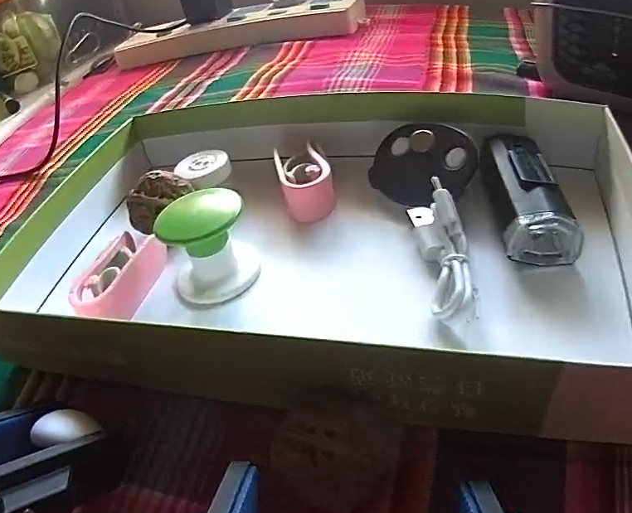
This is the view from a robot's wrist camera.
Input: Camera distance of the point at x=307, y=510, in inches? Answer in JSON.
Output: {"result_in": 4.8}
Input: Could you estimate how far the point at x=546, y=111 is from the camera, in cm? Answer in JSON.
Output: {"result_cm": 20.3}
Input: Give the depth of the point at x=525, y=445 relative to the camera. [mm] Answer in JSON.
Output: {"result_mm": 124}
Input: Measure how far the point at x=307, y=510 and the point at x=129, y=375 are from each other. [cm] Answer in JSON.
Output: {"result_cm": 7.0}
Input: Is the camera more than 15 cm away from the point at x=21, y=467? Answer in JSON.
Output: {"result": false}
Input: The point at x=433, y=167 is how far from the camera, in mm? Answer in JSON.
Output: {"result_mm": 200}
